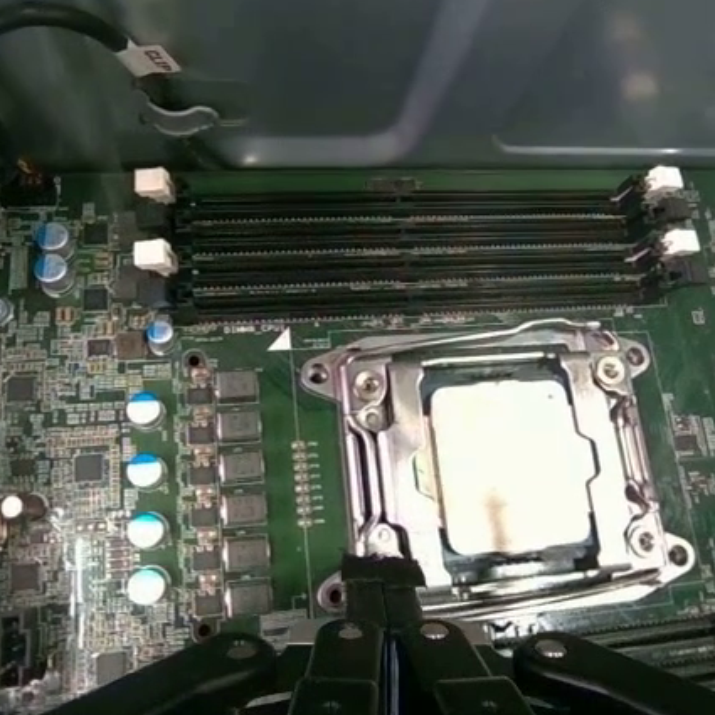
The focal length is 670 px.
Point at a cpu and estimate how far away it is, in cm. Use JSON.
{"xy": [507, 465], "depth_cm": 17.5}
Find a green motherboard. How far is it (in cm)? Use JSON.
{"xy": [5, 423], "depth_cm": 16.6}
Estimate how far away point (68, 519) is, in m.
0.162
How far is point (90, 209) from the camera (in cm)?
18.7
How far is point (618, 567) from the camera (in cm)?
17.4
